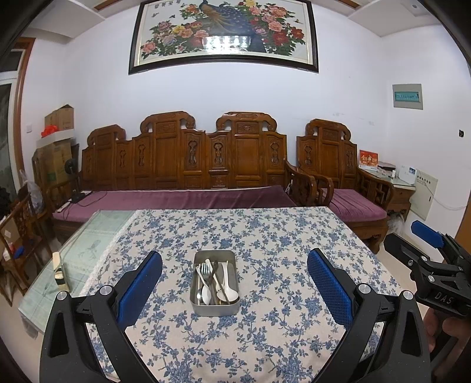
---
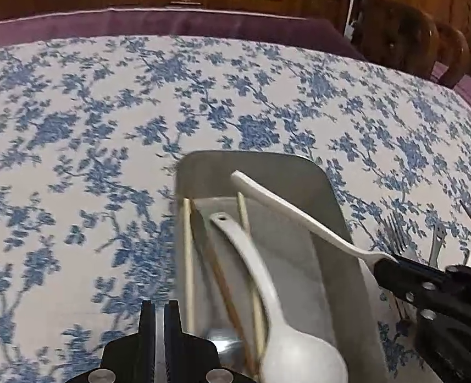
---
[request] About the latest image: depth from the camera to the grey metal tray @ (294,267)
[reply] 10.4 inches
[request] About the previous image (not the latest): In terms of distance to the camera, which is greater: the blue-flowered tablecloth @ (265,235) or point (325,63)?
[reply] point (325,63)
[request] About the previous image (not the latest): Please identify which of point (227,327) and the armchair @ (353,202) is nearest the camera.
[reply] point (227,327)
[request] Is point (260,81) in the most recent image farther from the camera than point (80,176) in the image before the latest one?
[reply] no
